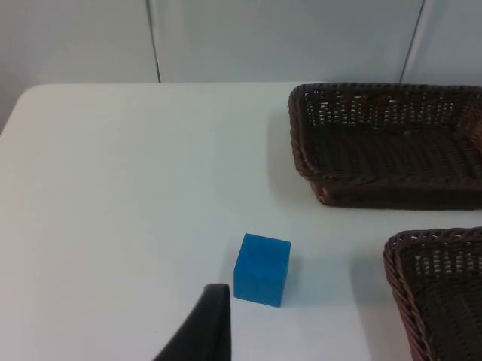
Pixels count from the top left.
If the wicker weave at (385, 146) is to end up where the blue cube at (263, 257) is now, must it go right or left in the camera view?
left
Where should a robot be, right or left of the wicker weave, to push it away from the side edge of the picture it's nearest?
right
